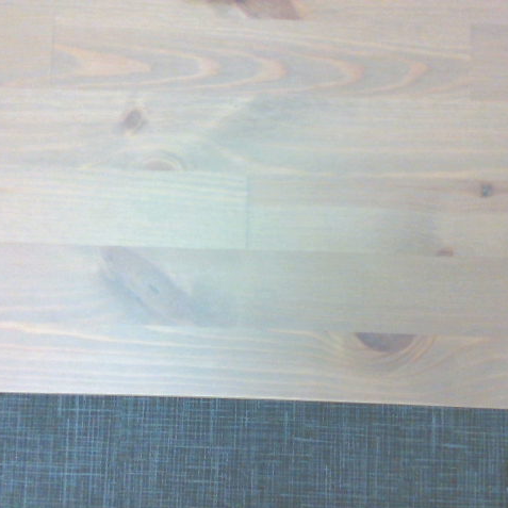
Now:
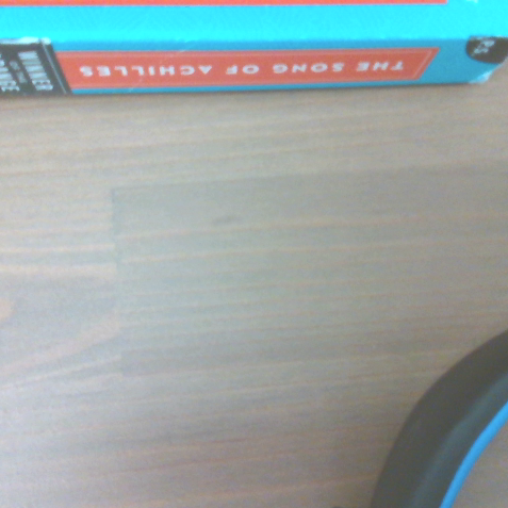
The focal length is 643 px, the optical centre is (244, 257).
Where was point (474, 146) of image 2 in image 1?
out of view
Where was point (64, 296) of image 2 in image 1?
[448, 66]
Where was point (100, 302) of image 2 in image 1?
[462, 70]
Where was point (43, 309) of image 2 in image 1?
[439, 70]
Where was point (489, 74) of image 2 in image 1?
out of view
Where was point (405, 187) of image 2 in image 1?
out of view
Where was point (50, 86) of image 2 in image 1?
out of view
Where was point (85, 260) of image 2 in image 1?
[458, 52]
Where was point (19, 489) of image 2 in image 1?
[424, 140]
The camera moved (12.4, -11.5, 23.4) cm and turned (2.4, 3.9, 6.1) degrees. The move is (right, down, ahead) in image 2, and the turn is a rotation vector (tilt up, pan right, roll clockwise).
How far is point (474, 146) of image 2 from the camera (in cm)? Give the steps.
In image 1: out of view, so can't triangulate
Depth by eye: about 16.5 cm
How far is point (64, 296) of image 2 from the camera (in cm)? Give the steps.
In image 1: (448, 66)
Lens distortion: small
Corrected for the turn = (448, 66) rotated by (-2.4, -3.9, -6.1) degrees = (380, 80)
Parallax in x = 380 - 64 = 316 px
Pixels from centre = 380 - 244 = 136 px
Depth = (focal length * move right - pixels from centre * move ahead) / parallax = (643 * 12.4 - 136 * 23.4) / 316 = (7973.2 - 3182.4) / 316 = 4790.8 / 316 = 15.2 cm
